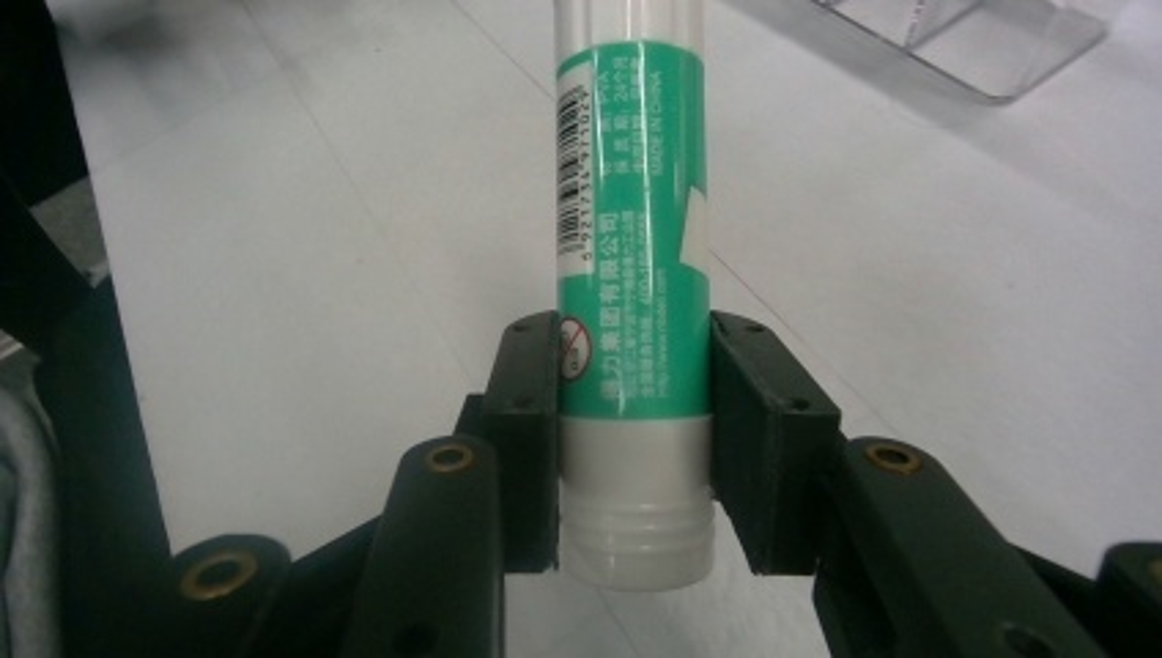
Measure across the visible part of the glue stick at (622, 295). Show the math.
Physical span ≈ 2.2 cm
Edges: (560, 296), (708, 294)
Span in pixels = √((708 − 560)² + (296 − 294)²) = 148 px
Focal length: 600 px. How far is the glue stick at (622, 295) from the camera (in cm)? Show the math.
Distance from the camera = focal length × physical span / span in pixels = 600 × 2.2 / 148 = 8.9 cm
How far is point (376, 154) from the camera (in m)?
0.262
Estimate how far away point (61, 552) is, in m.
0.256
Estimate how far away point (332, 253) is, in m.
0.238
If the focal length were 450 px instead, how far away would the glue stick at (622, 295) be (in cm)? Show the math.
Distance from the camera = focal length × physical span / span in pixels = 450 × 2.2 / 148 = 6.7 cm
